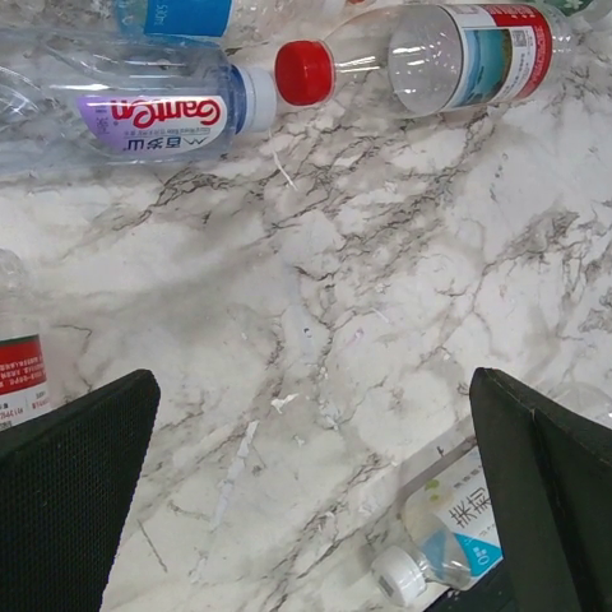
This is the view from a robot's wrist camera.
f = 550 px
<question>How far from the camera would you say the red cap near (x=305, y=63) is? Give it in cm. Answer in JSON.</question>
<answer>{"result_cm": 28.2}</answer>
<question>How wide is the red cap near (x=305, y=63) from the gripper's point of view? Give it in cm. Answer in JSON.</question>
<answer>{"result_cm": 3.0}</answer>
